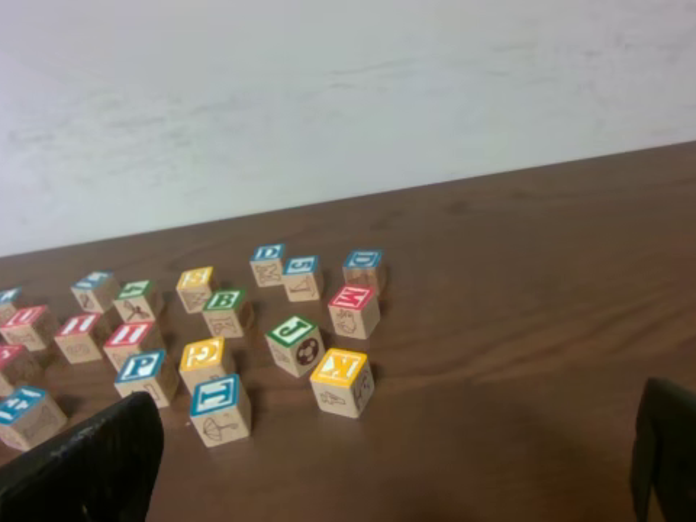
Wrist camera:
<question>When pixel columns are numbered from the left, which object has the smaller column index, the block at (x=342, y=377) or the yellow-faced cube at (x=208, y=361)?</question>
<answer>the yellow-faced cube</answer>
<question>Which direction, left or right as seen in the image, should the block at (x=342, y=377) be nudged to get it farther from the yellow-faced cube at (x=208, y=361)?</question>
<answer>right</answer>
